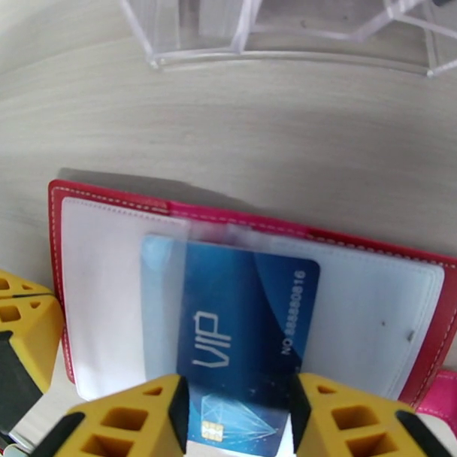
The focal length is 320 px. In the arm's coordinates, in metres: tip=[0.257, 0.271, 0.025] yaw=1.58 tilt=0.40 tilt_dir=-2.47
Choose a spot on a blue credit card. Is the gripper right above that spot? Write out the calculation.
Blue credit card: pixel (247, 302)
Where the gripper would land: (255, 380)
Offset right in the picture ≈ -0.003 m
Offset up in the picture ≈ 0.028 m
Picture right, in the arm's axes = (cos(yaw), sin(yaw)) = (cos(1.58), sin(1.58)) = (-0.009, 1.000)
Picture up, in the arm's axes = (-sin(yaw), cos(yaw)) = (-1.000, -0.009)
Move = offset right × picture right + offset up × picture up = -0.003 × (-0.009, 1.000) + 0.028 × (-1.000, -0.009) = (-0.028, -0.003) m
Target = tip + move = (0.257, 0.271) + (-0.028, -0.003) = (0.229, 0.268) m
Length of the move = √((-0.028)² + (-0.003)²) = 0.028 m
Lined up (within 0.02 m)? 0.028 ≥ 0.02, so no
